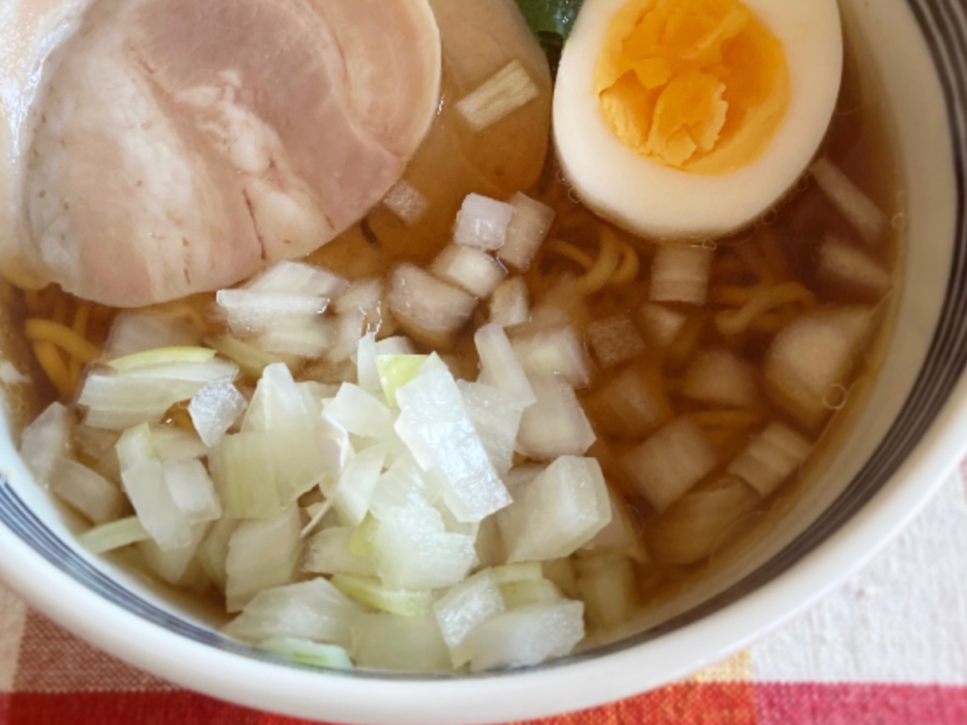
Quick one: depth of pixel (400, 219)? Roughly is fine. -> 0.28 m.
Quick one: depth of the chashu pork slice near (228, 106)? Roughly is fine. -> 0.28 m.
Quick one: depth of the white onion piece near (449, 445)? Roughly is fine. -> 0.24 m.
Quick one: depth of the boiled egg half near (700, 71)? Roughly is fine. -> 0.27 m.
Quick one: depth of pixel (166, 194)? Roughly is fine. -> 0.27 m.
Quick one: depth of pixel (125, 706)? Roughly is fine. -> 0.23 m.
